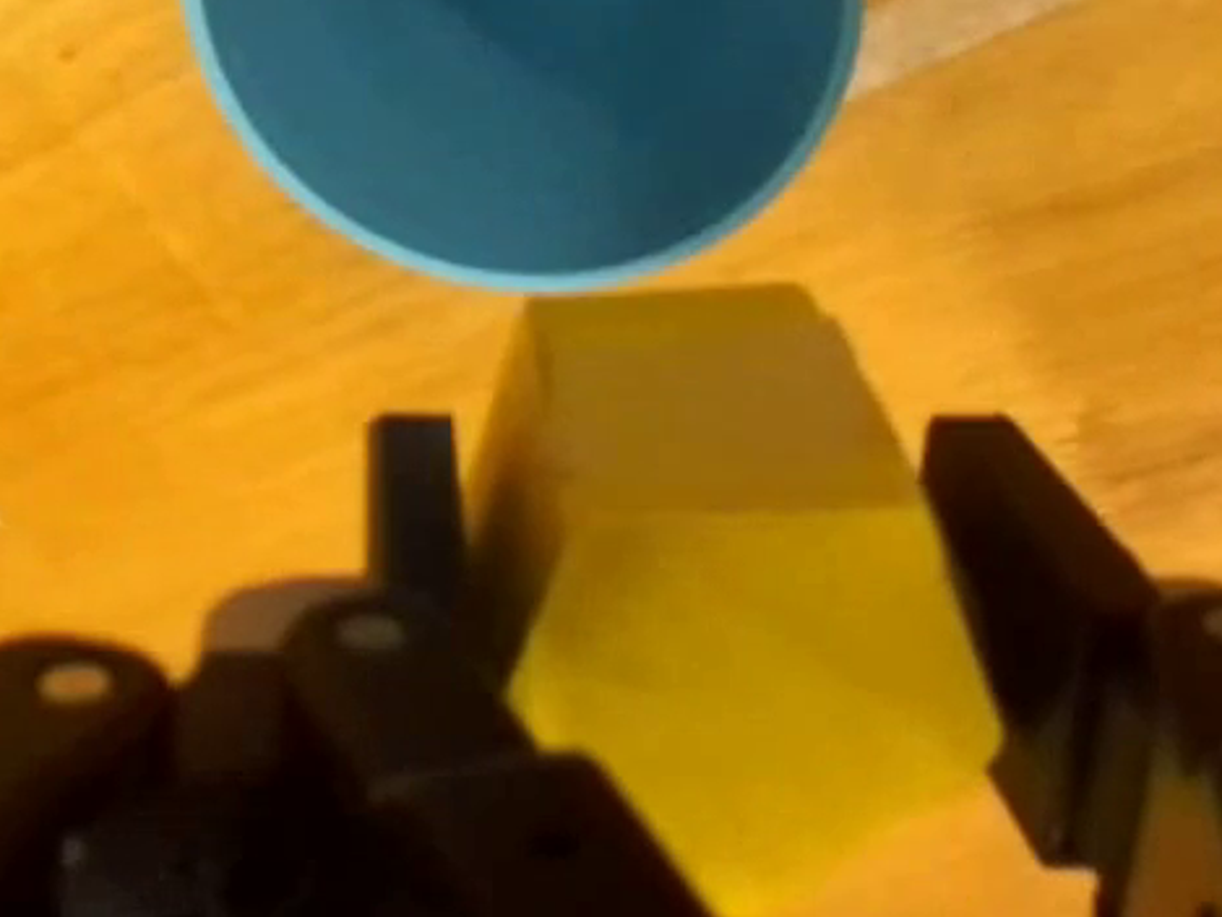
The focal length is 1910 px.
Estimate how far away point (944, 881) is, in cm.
41.0
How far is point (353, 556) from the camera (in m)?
0.387
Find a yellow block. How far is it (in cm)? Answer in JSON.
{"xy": [710, 558], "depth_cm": 13.5}
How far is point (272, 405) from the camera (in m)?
0.365
